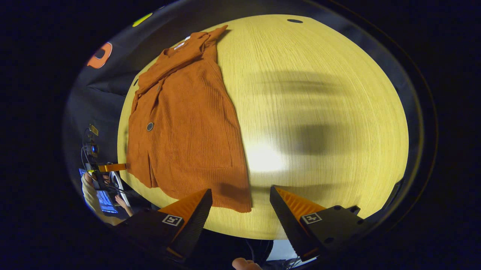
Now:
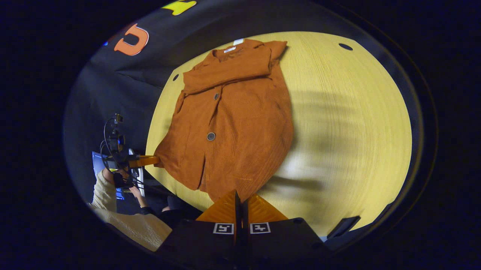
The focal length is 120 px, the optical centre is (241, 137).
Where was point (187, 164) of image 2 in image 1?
[141, 161]
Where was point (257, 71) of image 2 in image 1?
[190, 55]
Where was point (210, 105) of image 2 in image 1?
[153, 98]
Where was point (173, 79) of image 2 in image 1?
[134, 84]
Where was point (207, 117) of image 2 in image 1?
[149, 110]
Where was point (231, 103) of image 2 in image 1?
[168, 91]
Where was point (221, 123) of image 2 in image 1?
[159, 112]
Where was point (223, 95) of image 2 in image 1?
[163, 85]
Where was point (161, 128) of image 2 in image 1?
[124, 133]
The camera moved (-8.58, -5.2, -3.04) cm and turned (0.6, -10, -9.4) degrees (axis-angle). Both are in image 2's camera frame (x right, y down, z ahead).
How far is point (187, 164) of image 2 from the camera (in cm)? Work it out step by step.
Match in image 1: (141, 161)
Lens distortion: too large to triangulate
Depth ~ 32.0 cm
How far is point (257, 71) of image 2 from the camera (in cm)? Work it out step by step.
Match in image 1: (190, 55)
Lens distortion: too large to triangulate
Depth ~ 25.9 cm
